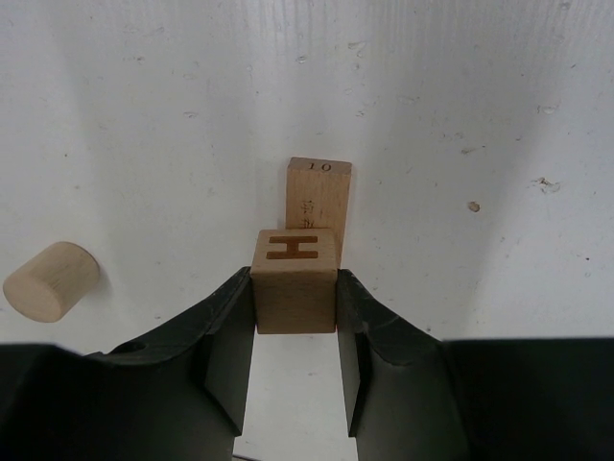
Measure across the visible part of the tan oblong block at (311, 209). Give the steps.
Actual size: about 2.5 cm
Opposite edges: (285, 206), (347, 213)
Size in the image = sqrt((347 - 285)^2 + (213 - 206)^2) = 62 px
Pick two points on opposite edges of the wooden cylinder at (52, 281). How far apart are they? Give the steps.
Actual size: about 2.9 cm
Opposite edges: (32, 258), (73, 305)
Size in the image = sqrt((73 - 32)^2 + (305 - 258)^2) = 62 px
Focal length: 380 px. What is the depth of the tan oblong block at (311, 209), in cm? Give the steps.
Depth = focal length * actual size / size in the image = 380 * 2.5 / 62 = 15.3 cm
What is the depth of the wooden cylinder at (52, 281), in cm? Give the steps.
Depth = focal length * actual size / size in the image = 380 * 2.9 / 62 = 17.8 cm
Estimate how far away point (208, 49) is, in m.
0.135
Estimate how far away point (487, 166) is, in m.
0.144
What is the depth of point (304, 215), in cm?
15.0
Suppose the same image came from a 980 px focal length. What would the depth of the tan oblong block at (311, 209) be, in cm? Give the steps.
Depth = focal length * actual size / size in the image = 980 * 2.5 / 62 = 39.5 cm
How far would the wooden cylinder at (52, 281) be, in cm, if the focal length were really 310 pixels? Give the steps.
Depth = focal length * actual size / size in the image = 310 * 2.9 / 62 = 14.5 cm
